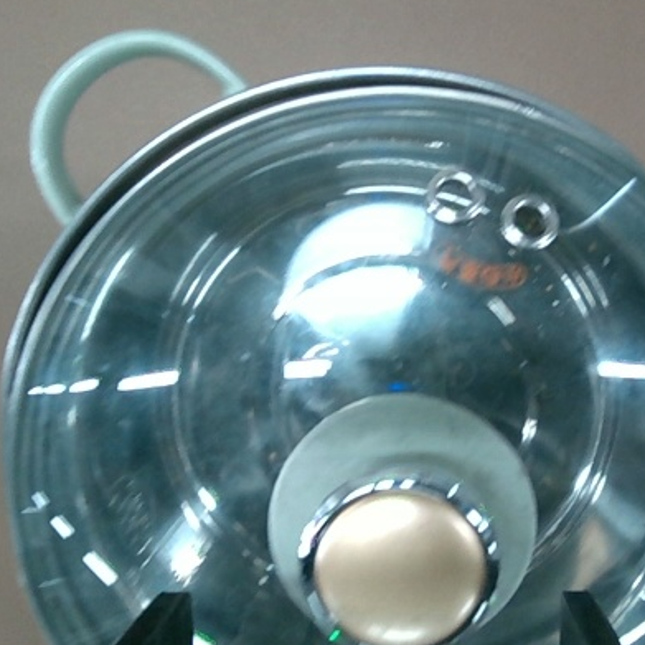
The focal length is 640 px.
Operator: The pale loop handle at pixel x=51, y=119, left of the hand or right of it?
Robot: left
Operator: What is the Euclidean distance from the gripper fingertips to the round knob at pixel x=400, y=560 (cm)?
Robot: roughly 3.2 centimetres
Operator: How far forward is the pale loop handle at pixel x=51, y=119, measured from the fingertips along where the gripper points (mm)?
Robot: roughly 40 millimetres
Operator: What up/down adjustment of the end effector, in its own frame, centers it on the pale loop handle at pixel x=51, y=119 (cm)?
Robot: up 13.4 centimetres
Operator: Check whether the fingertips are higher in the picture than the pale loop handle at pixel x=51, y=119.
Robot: no
